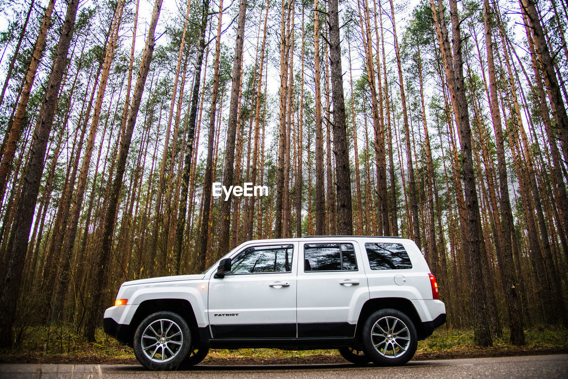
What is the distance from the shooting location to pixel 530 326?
13906 mm

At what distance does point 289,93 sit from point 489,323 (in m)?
14.6

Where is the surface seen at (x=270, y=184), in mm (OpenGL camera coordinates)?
(-1337, 482, -31484)

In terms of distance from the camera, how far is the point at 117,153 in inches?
830

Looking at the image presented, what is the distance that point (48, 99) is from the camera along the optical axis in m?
7.05

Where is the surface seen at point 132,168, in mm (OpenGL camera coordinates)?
(-12275, 1730, -25891)

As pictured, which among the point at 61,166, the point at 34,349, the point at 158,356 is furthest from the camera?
the point at 61,166

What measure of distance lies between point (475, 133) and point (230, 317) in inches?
793

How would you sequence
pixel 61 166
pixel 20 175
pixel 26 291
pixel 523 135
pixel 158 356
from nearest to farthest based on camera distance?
pixel 158 356
pixel 26 291
pixel 523 135
pixel 20 175
pixel 61 166

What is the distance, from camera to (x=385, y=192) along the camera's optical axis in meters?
15.2

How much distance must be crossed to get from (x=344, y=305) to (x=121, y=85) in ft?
68.2

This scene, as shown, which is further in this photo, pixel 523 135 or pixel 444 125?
pixel 444 125

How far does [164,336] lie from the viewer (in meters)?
4.52

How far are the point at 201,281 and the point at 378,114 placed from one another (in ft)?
47.3

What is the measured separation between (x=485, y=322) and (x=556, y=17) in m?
12.8

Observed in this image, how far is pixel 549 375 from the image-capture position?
3.61 metres

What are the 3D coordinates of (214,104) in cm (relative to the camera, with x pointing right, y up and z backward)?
(-282, 347, -1305)

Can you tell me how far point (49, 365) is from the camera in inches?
203

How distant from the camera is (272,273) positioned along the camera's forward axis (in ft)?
15.5

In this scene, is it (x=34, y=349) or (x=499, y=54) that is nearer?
(x=34, y=349)

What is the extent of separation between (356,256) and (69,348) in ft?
19.8

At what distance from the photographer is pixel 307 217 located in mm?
38531

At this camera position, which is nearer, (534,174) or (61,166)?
(534,174)
